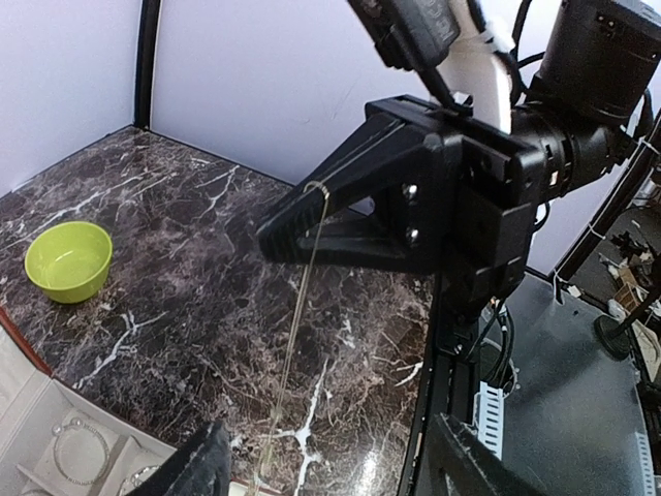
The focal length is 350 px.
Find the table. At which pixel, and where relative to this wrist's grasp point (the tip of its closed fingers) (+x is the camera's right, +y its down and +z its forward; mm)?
(155, 300), offset (-203, 7, 300)

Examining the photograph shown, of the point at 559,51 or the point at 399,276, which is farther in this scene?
the point at 399,276

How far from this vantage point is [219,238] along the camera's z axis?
50.1 cm

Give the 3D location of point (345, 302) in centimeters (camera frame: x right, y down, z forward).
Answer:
(3.2, 7.1, 47.3)

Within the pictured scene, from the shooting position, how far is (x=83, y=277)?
0.370 metres

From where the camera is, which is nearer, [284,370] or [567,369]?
[284,370]

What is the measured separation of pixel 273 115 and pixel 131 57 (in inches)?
14.19

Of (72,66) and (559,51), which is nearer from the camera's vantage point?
(559,51)

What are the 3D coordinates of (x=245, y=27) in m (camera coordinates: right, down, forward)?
(-0.146, -0.423, 0.576)

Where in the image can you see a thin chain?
(294, 320)

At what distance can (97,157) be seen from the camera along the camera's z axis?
0.572 m

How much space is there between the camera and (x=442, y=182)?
13.1 centimetres

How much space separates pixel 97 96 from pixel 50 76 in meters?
0.141

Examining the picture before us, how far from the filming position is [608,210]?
521 mm

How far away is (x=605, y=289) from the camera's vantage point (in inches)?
92.01

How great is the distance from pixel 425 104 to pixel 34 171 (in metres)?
0.692

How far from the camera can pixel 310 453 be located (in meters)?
0.310

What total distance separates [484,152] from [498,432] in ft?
1.292

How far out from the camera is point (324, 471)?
298mm
